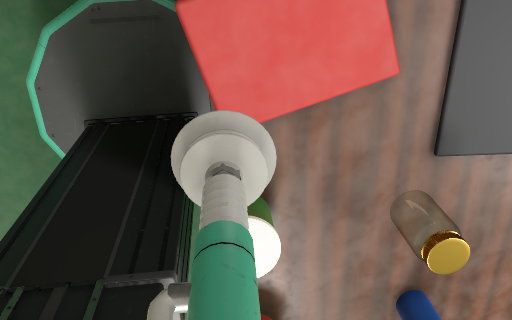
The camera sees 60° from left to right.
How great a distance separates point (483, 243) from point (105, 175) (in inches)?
27.74

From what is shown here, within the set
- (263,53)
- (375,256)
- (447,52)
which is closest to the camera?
(263,53)

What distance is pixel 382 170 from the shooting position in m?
0.697

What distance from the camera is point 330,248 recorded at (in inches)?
29.51

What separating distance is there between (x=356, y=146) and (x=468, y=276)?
1.145ft

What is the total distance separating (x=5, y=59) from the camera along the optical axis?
131.4 cm

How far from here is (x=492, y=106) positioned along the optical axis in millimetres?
655

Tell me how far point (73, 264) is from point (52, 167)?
3.140 ft

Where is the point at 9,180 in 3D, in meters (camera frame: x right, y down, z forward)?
(-0.815, 0.068, 1.471)

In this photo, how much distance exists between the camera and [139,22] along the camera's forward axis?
3.503 feet

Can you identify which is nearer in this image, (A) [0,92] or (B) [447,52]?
(B) [447,52]

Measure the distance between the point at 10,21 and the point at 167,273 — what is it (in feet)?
3.466

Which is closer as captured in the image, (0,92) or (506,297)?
(506,297)

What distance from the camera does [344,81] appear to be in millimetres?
609

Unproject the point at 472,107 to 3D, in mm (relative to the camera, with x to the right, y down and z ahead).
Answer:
(317, -77, 653)

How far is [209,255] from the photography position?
117 mm

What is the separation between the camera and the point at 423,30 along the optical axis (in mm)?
612

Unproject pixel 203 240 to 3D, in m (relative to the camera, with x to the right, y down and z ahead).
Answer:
(-0.015, 0.023, 0.126)

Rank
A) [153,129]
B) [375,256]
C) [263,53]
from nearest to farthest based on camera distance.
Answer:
[263,53]
[375,256]
[153,129]

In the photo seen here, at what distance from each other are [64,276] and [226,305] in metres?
0.563

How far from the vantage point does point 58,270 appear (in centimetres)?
60.3

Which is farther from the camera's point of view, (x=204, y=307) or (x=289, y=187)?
(x=289, y=187)

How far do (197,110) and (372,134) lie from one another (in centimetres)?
60.6
